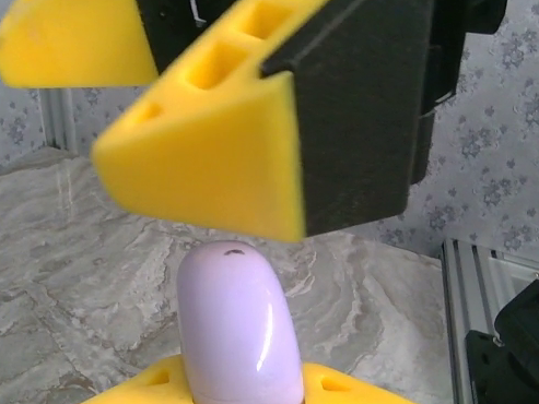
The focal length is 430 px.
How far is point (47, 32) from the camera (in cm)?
14.7
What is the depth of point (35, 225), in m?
0.591
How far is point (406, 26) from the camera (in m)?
0.071
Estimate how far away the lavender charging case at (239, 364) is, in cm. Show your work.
Real size: about 1.9 cm
Endpoints: (186, 374), (299, 353)
Size in the image = sqrt((299 - 186)^2 + (374 - 353)^2) = 115 px
Depth = focal length * real size / size in the image = 430 * 1.9 / 115 = 7.1 cm
